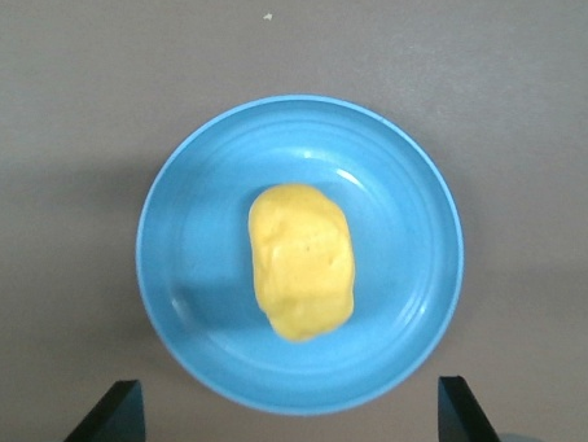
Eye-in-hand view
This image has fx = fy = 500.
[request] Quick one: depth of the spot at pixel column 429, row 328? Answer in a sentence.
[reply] Seen from the camera, the spot at pixel column 429, row 328 lies at a depth of 31.0 cm.
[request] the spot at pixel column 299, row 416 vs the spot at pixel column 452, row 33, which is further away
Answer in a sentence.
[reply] As for the spot at pixel column 299, row 416 and the spot at pixel column 452, row 33, the farther away is the spot at pixel column 299, row 416.
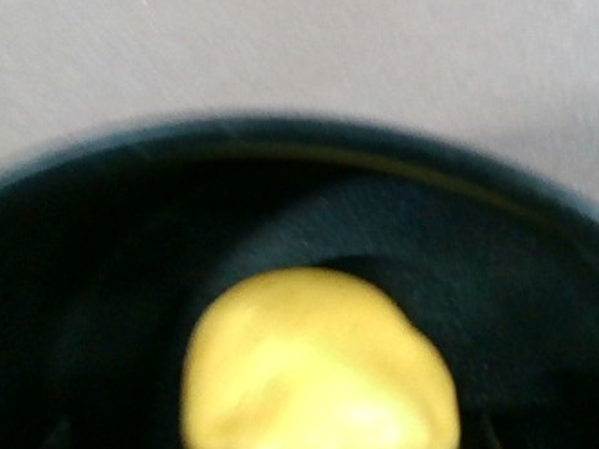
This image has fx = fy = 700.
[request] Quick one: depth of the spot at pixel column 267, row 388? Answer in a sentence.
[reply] Seen from the camera, the spot at pixel column 267, row 388 lies at a depth of 14.4 cm.
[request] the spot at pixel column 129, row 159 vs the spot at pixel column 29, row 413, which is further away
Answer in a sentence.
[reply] As for the spot at pixel column 129, row 159 and the spot at pixel column 29, row 413, the farther away is the spot at pixel column 29, row 413.
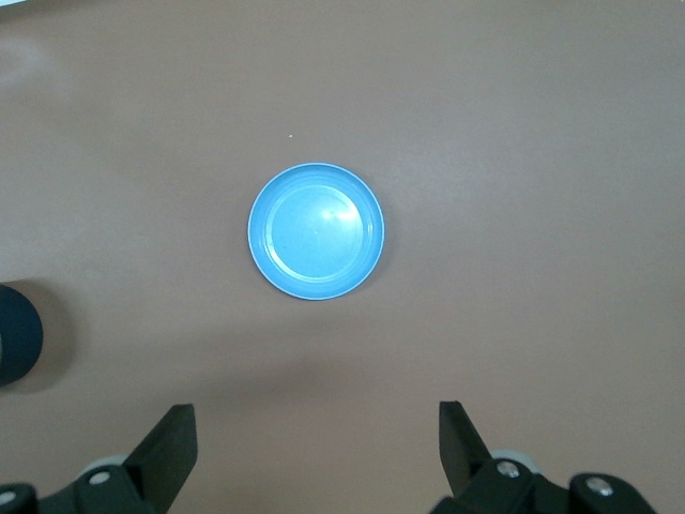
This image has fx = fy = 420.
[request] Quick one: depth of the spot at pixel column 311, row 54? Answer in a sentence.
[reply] Seen from the camera, the spot at pixel column 311, row 54 lies at a depth of 61.1 cm.
